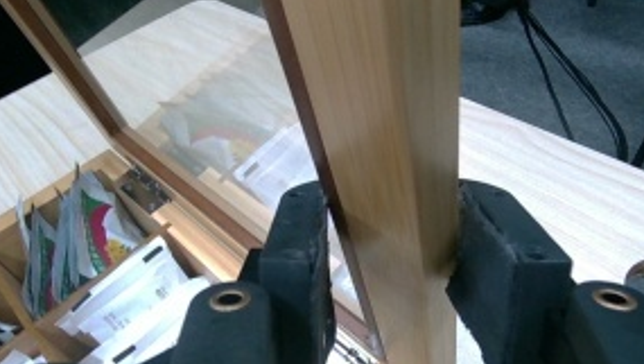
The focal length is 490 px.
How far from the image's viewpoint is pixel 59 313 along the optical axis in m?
0.22

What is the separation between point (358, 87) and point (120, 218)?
0.24 m

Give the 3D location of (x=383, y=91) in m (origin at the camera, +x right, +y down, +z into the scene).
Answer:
(0.008, -0.012, 0.064)

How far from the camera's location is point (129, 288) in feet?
0.76

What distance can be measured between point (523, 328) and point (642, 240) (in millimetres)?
267

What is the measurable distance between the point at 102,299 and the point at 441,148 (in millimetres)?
200

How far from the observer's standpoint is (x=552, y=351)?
0.235ft

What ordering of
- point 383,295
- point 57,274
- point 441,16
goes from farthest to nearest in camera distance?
point 57,274 → point 383,295 → point 441,16

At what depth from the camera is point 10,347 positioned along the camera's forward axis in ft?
0.69

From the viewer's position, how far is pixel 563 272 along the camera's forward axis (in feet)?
0.22

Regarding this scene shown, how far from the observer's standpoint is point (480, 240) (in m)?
0.08

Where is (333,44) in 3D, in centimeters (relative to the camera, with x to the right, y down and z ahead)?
(0.2, -1.8, 6.5)

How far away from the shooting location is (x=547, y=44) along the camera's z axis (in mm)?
1509

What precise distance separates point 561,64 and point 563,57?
24 mm

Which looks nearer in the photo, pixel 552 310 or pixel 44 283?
pixel 552 310

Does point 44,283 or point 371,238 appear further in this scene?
point 44,283

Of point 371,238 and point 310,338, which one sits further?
point 371,238

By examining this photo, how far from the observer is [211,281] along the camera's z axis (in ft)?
0.76

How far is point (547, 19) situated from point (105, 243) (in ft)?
5.65

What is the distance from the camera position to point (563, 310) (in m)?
0.07

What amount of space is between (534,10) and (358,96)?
6.108 ft

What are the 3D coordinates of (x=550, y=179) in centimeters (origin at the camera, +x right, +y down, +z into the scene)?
(15.6, -0.1, 32.7)

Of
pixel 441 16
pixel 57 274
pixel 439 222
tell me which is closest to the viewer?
pixel 441 16
